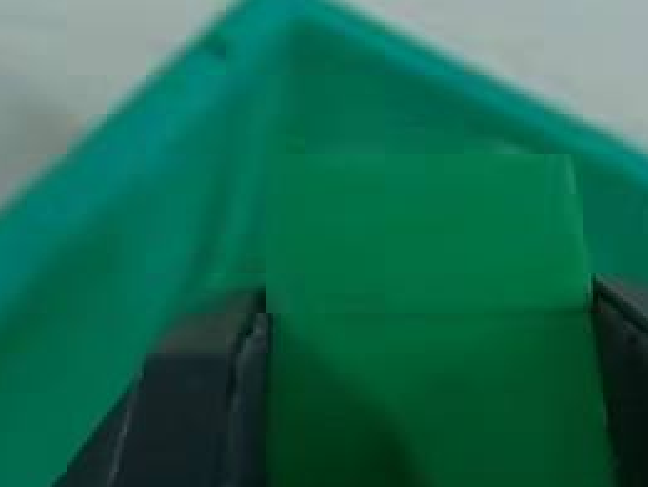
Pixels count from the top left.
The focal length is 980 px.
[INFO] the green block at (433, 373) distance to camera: 9.0 cm
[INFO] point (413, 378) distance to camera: 9.0 cm
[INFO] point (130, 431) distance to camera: 6.9 cm
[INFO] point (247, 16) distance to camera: 19.0 cm
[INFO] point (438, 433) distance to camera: 8.9 cm
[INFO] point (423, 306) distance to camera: 9.3 cm
